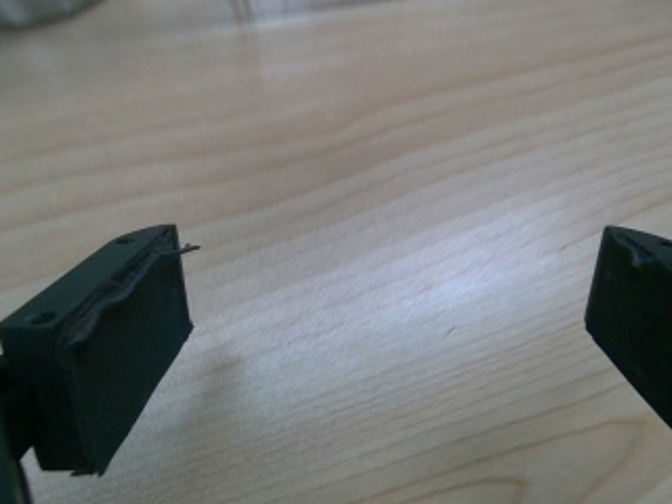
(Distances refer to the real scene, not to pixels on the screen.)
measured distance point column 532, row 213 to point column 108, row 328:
13.5 cm
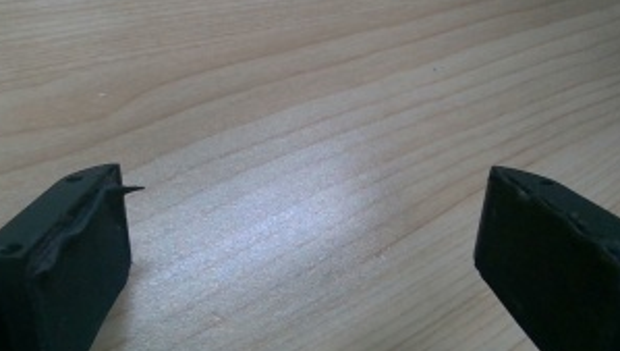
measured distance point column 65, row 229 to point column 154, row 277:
4.2 cm
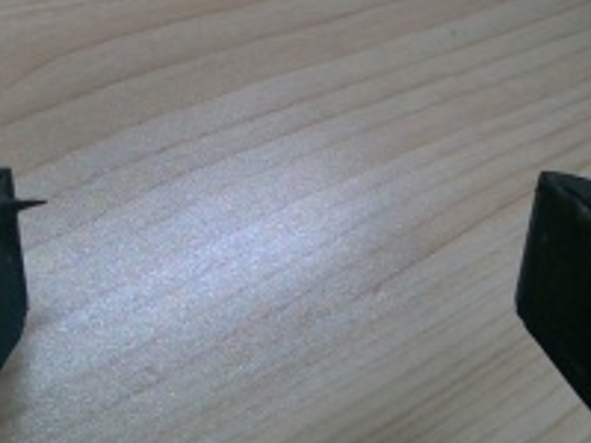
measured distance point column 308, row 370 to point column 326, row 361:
0.4 cm
